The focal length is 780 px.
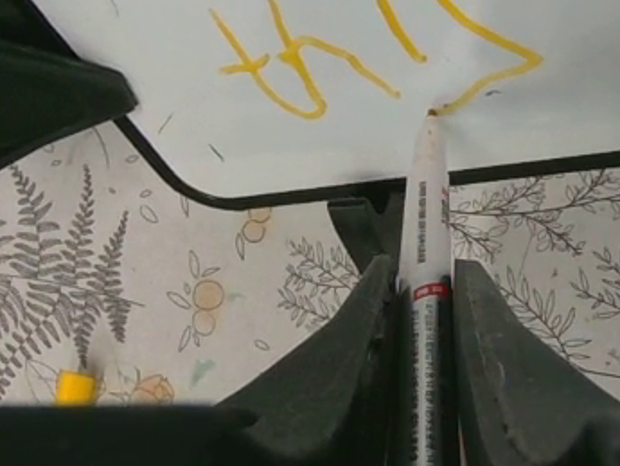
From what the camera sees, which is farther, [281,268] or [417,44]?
[281,268]

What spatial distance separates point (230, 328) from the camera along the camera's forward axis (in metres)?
0.29

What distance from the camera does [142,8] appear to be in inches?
8.29

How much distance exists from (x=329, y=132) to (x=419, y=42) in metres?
0.05

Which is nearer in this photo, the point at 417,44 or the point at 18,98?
the point at 417,44

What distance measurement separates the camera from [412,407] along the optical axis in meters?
0.11

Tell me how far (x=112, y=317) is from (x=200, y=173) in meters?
0.08

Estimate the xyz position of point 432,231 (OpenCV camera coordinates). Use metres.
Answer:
(0.025, 0.000, 0.157)

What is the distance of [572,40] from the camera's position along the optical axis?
179mm

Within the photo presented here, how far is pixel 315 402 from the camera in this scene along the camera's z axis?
8.3cm

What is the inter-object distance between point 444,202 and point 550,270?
0.09 metres

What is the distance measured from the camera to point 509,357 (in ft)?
0.31

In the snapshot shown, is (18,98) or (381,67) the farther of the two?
(18,98)

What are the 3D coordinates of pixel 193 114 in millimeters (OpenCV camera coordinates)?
(-34, -36, 239)

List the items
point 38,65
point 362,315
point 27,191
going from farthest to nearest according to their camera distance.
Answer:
point 27,191
point 38,65
point 362,315

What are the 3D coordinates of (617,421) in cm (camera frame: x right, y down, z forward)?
(1.4, 0.8, 3.4)

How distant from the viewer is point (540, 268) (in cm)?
24.0

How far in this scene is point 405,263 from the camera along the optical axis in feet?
0.49

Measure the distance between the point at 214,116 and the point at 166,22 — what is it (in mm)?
34

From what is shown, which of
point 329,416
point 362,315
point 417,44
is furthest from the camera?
point 417,44

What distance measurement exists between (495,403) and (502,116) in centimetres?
13.8

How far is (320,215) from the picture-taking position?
0.909 feet
